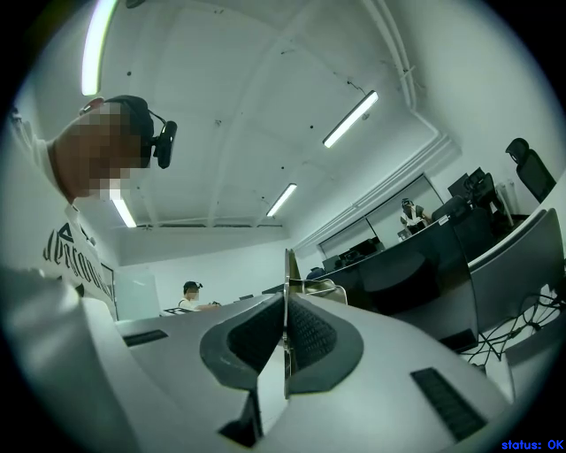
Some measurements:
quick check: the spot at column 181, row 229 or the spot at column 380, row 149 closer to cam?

The spot at column 380, row 149.

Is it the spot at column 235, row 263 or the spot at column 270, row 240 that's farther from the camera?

The spot at column 270, row 240.

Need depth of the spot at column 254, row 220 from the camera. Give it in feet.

Roughly 14.8 feet.

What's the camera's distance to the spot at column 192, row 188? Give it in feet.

Roughly 8.2 feet.

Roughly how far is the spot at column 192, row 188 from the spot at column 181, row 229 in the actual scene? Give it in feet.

Roughly 4.7 feet.

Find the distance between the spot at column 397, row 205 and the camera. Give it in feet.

Roughly 8.7 feet.

